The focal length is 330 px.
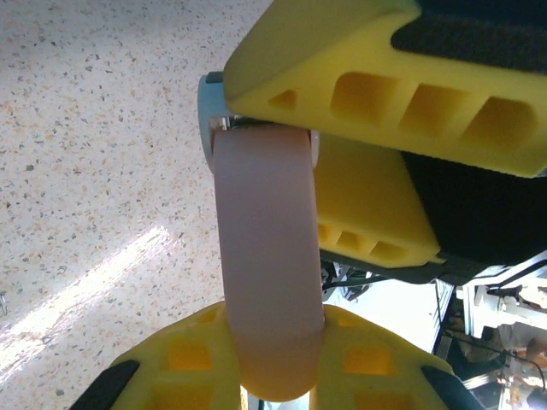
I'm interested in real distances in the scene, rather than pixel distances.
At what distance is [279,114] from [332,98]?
0.034 feet

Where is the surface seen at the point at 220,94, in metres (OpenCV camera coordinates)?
(-0.011, -0.023, 0.069)

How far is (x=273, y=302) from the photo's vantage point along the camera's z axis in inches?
2.79

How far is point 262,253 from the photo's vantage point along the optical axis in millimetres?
70

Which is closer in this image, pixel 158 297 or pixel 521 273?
pixel 521 273

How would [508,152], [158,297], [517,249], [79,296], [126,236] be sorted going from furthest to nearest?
[158,297], [126,236], [79,296], [517,249], [508,152]

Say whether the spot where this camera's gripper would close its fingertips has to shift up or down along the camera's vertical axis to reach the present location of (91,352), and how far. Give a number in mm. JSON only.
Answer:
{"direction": "down", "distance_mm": 62}

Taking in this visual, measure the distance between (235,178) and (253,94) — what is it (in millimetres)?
18

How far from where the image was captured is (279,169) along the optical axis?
0.230 ft

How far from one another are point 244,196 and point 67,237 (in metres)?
0.18

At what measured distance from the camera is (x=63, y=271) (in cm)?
20.1

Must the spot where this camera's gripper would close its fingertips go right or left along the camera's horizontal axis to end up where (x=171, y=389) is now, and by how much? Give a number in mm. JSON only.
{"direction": "left", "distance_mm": 19}

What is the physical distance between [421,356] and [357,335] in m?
0.01

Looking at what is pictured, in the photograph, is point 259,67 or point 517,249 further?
point 517,249

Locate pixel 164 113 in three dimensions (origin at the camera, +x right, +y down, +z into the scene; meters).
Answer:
(-0.081, -0.068, 0.247)

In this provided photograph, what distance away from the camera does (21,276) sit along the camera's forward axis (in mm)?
185

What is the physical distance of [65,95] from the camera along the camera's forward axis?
0.20 m

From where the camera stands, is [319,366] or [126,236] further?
[126,236]

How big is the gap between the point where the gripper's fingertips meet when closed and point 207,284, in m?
0.20

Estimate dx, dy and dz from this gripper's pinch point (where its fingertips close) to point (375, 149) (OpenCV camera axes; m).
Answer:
(0.032, -0.052, 0.014)

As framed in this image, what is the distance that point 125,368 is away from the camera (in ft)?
0.20

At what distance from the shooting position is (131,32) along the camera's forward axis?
22.5cm

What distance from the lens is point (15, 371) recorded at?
0.18 meters

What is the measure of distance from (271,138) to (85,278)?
0.19 meters

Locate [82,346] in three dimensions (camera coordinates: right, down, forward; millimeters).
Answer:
(-122, 91, 211)

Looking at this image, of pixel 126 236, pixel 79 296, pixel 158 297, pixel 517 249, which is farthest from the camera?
pixel 158 297

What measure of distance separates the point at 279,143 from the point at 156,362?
49 millimetres
